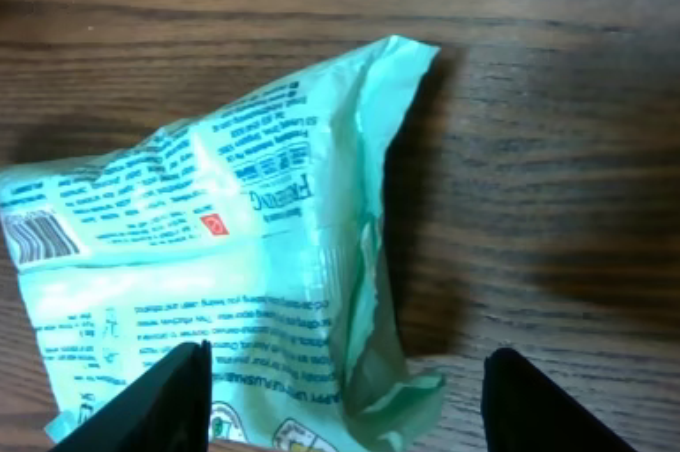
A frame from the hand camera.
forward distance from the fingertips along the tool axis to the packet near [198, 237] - 3 cm.
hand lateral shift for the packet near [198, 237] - 3 cm left.
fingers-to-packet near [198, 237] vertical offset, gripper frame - 1 cm up.
